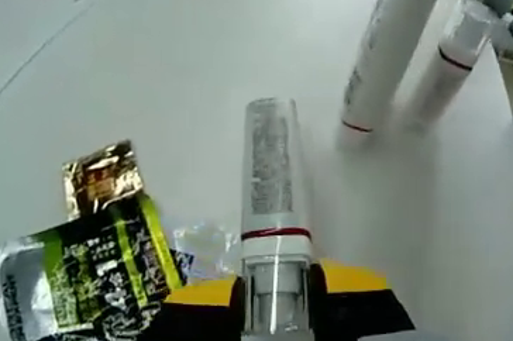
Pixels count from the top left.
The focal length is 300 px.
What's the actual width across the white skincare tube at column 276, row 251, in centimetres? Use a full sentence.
The white skincare tube at column 276, row 251 has a width of 2.6cm.
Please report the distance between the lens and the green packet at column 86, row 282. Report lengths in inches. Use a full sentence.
Measured from the camera, the green packet at column 86, row 282 is 6.1in away.
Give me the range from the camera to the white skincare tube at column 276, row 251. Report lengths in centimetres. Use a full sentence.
Along the camera's viewing axis, the white skincare tube at column 276, row 251 is 10.6cm out.
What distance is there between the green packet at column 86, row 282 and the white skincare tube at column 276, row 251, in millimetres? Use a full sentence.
The distance of the green packet at column 86, row 282 from the white skincare tube at column 276, row 251 is about 141mm.
